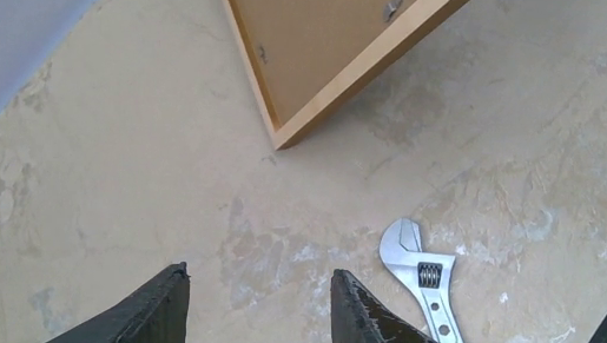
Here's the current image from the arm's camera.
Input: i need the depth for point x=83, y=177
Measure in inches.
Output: roughly 23.2 inches
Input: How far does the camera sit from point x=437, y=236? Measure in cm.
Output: roughly 47.1 centimetres
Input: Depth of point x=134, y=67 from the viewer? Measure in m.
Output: roughly 0.631 metres
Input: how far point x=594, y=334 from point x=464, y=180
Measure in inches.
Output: roughly 6.6 inches
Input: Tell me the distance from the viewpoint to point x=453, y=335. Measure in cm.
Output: roughly 42.8 centimetres
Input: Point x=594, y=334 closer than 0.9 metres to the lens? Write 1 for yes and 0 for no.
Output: 1
